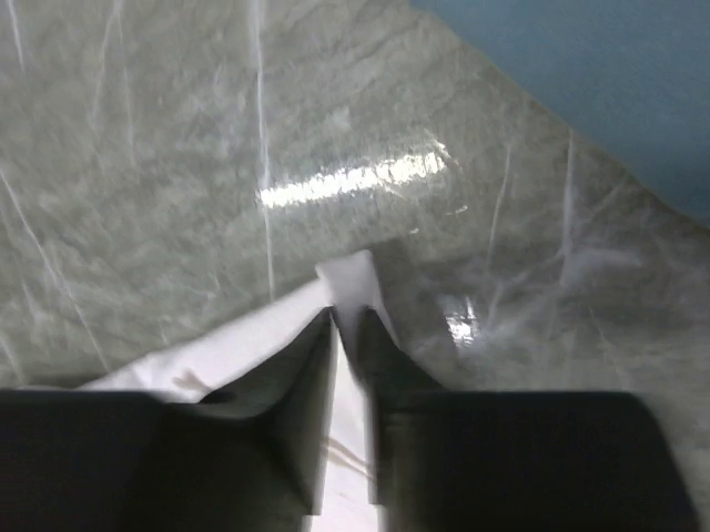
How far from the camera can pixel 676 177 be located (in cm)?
10.5

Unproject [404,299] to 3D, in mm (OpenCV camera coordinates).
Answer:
(16, 14, 171)

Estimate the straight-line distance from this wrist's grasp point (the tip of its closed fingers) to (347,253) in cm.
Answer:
3.5

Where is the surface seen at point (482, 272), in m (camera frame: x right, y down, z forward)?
(0.042, 0.003, 0.155)

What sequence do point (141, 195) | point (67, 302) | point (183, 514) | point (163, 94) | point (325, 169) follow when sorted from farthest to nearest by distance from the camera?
point (67, 302)
point (141, 195)
point (163, 94)
point (325, 169)
point (183, 514)

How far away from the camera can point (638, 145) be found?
0.11 meters

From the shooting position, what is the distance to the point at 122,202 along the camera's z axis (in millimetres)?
221

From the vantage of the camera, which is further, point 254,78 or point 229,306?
point 229,306

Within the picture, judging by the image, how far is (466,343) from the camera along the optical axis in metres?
0.17

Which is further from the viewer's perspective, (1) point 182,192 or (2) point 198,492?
(1) point 182,192

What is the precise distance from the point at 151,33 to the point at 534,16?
0.521 feet

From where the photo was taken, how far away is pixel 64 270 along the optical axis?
25.9 centimetres

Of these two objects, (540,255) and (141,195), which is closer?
(540,255)

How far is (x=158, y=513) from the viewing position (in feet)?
0.10

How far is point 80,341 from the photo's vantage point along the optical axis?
0.901 ft

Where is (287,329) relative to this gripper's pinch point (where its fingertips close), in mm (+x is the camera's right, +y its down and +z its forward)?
(-29, 12, 49)

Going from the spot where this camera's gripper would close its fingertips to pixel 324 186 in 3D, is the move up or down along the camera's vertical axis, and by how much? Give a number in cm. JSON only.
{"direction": "up", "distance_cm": 4.9}

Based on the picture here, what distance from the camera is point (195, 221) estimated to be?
20.4 centimetres

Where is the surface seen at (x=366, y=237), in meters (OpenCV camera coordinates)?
(0.001, -0.010, 0.170)

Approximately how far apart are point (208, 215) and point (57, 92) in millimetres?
107

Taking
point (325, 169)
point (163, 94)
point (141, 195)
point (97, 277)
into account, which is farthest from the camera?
point (97, 277)

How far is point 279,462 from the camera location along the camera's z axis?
52mm

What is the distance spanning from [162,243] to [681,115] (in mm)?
211

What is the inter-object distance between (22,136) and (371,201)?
21.1 cm

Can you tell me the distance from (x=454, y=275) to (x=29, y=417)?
14.0 centimetres

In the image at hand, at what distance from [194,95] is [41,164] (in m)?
0.12

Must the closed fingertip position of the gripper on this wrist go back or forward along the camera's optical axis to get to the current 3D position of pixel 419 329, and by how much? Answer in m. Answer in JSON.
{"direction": "forward", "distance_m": 0.023}
